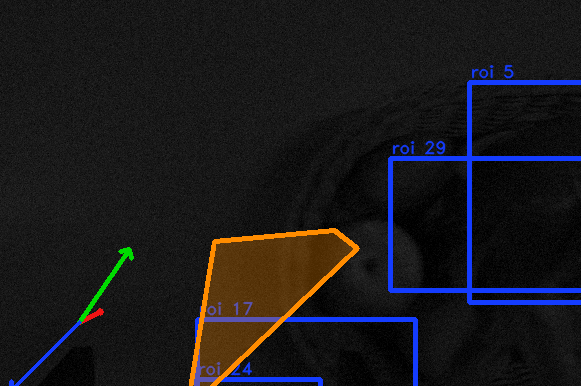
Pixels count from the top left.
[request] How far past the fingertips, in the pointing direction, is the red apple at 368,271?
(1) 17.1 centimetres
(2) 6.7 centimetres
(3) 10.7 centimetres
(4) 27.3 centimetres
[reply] 3
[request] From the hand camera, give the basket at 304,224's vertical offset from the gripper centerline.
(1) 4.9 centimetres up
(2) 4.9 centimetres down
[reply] 1
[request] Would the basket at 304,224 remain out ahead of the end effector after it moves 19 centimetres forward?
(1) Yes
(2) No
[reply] 2
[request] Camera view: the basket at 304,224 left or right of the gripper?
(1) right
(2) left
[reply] 1
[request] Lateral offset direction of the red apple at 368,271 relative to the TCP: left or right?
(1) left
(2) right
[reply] 2
